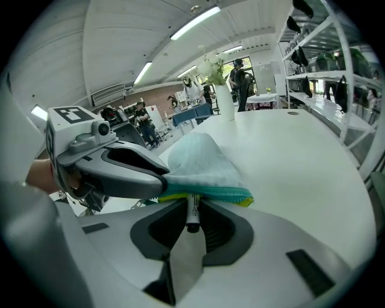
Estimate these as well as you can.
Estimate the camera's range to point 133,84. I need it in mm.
approx. 2893 mm
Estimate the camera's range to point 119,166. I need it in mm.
approx. 76 mm
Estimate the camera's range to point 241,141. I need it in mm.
approx. 249 mm
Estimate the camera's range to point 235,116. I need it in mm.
approx. 461 mm
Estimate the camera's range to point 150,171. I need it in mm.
approx. 89 mm
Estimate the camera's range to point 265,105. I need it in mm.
approx. 1645 mm
